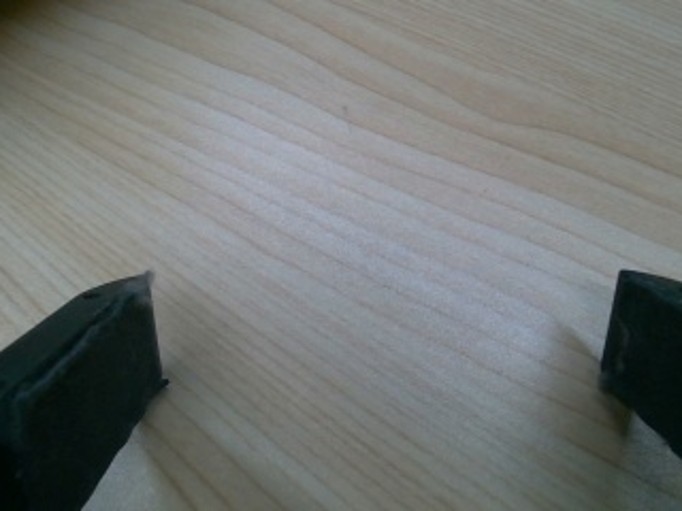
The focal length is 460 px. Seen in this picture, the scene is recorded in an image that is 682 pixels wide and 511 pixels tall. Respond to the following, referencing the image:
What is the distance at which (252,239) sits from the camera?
11.3cm

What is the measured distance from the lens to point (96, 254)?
111 millimetres

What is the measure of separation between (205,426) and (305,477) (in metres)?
0.02

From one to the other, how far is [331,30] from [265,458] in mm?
125

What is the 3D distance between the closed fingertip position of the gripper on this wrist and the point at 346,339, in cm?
1.8

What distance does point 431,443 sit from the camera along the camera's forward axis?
0.302ft

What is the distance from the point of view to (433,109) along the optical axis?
0.13 m

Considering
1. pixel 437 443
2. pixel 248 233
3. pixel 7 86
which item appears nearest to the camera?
pixel 437 443

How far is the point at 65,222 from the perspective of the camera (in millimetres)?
115

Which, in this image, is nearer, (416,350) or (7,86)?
(416,350)

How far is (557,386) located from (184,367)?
0.260 ft

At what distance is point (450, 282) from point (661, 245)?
0.05 m

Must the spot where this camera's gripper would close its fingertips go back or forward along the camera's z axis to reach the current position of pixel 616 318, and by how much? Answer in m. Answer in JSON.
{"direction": "back", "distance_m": 0.031}

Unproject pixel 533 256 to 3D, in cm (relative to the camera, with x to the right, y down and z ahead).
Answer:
(4.6, 0.0, 11.1)

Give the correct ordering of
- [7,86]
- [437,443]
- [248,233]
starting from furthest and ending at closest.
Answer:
[7,86], [248,233], [437,443]

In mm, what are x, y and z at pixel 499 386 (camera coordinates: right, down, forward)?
(33, 28, 97)

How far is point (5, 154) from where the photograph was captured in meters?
0.12

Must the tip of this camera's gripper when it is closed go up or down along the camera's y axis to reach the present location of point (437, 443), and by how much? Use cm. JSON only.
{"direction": "down", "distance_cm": 3.1}

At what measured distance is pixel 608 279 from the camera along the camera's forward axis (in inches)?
4.27

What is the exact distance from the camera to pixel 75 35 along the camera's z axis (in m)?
0.15

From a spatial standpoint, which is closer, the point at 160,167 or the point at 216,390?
the point at 216,390

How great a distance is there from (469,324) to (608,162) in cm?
6.3

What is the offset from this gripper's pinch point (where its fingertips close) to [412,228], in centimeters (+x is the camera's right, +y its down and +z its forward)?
(0.9, -1.3, 0.2)

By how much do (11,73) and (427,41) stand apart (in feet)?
0.42

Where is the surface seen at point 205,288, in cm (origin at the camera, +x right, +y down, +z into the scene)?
(-3.1, 0.8, 10.7)

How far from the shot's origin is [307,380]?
0.10 metres

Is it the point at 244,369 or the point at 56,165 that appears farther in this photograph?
the point at 56,165
